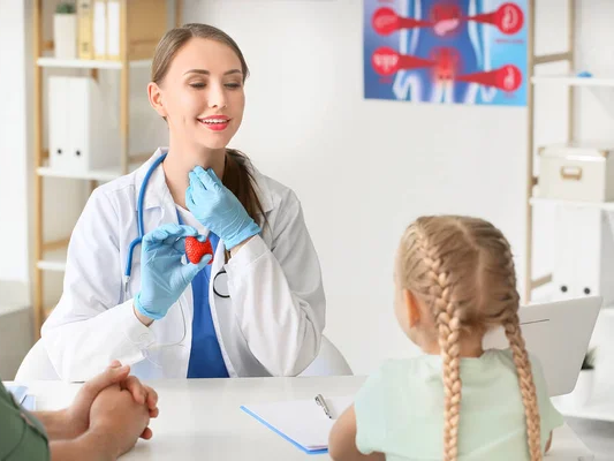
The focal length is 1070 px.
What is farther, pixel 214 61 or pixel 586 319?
pixel 214 61

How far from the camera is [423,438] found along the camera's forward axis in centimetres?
138

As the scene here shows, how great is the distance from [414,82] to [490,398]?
101 inches

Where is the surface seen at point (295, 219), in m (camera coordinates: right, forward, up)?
(-0.02, 2.30, 0.02)

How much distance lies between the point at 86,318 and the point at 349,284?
2.05 m

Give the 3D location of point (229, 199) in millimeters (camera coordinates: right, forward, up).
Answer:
(-154, 2129, 61)

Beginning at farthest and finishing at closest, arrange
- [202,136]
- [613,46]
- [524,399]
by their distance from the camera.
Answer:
[613,46] > [202,136] > [524,399]

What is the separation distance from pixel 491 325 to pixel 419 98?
2502mm

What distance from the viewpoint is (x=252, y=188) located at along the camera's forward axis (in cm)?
229

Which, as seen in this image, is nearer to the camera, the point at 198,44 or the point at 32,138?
the point at 198,44

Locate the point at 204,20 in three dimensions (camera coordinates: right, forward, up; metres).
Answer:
(-0.40, 4.19, 0.82)

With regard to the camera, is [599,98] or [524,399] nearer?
[524,399]

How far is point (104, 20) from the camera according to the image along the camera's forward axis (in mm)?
3895

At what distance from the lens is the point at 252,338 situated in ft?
6.99

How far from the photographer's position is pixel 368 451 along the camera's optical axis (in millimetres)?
1436

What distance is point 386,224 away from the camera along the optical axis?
3.97 metres

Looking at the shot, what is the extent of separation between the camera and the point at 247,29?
409 centimetres

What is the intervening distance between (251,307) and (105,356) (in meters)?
0.30

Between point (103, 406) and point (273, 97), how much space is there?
2538 mm

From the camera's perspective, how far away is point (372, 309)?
403 centimetres

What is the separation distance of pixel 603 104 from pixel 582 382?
93 centimetres

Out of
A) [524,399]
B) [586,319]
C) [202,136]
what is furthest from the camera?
[202,136]

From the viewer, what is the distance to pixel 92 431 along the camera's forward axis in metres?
1.59
